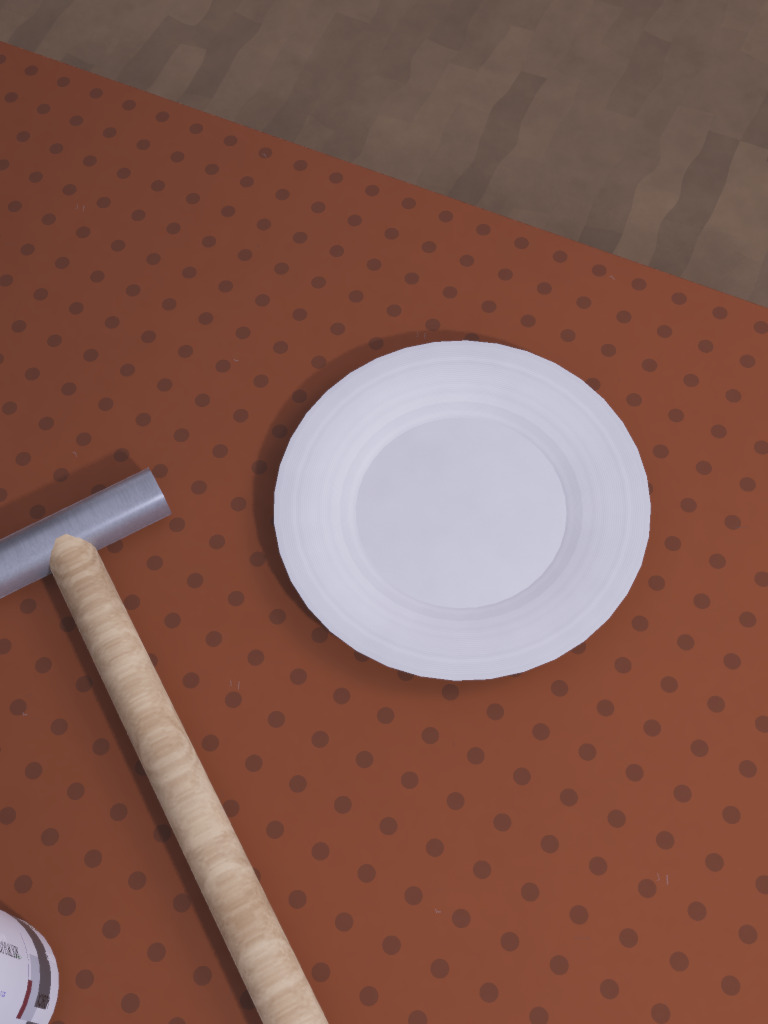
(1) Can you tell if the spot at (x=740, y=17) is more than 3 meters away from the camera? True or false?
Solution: False
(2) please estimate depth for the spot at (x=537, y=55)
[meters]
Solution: 1.86 meters
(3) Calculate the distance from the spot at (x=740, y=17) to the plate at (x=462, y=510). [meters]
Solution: 1.48 meters
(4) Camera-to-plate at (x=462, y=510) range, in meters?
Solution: 0.67 meters
